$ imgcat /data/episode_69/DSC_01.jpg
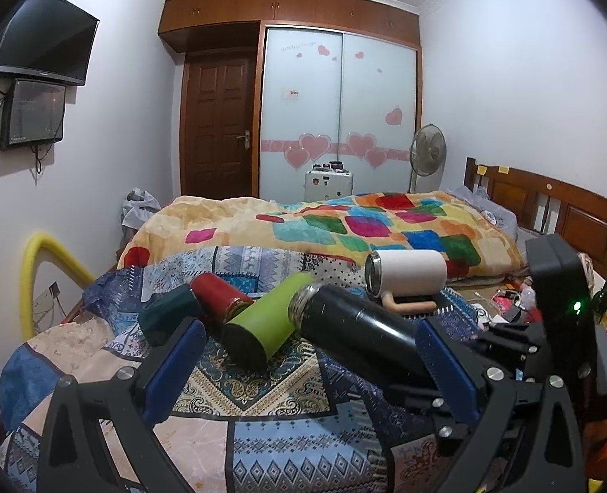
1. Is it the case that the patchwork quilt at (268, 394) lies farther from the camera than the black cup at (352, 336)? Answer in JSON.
{"result": true}
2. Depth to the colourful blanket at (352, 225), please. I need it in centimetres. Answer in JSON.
{"result_cm": 89.7}
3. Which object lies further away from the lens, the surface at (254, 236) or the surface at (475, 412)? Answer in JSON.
{"result": "surface at (254, 236)"}
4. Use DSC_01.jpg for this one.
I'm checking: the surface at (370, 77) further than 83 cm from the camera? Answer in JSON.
{"result": true}
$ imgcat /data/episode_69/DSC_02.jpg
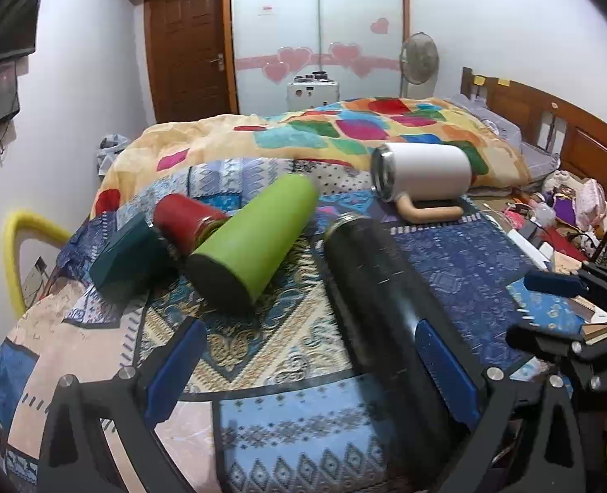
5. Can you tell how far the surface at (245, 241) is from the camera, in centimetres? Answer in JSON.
{"result_cm": 19.5}
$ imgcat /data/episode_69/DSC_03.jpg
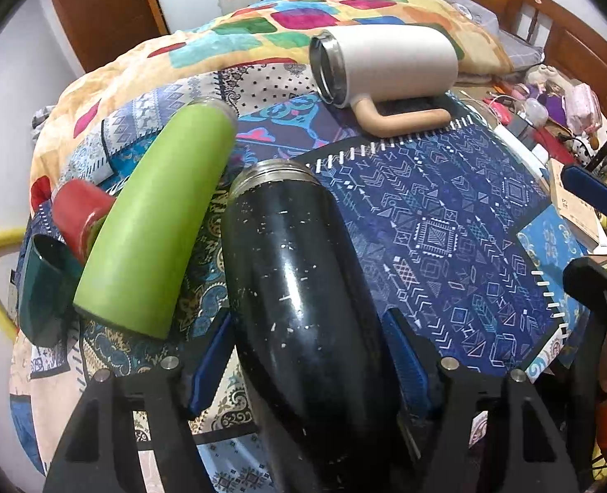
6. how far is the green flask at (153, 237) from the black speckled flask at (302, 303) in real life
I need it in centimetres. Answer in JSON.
{"result_cm": 9.4}
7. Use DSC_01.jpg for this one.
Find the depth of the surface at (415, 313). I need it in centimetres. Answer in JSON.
{"result_cm": 37.4}
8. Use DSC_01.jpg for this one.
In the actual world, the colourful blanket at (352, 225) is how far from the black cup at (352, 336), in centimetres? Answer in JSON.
{"result_cm": 74.1}
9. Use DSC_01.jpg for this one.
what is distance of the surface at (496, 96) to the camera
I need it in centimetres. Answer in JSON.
{"result_cm": 108.2}
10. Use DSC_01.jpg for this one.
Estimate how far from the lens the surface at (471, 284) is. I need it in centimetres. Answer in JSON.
{"result_cm": 80.8}
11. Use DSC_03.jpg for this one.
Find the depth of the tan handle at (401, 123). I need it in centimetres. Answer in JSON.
{"result_cm": 18.8}
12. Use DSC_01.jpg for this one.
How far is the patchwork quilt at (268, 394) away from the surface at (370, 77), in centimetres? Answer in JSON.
{"result_cm": 246.8}
